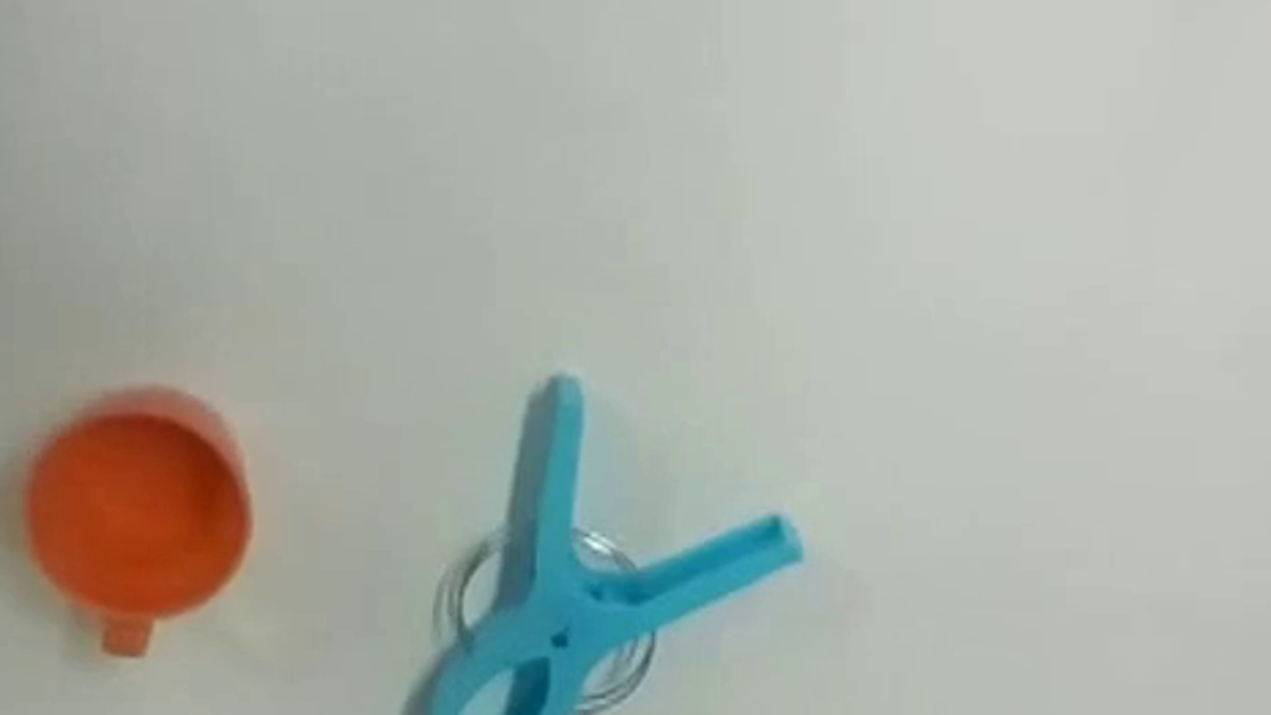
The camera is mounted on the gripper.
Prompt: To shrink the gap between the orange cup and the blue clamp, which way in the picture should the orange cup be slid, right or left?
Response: Right

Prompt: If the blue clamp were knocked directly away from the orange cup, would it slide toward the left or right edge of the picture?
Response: Right

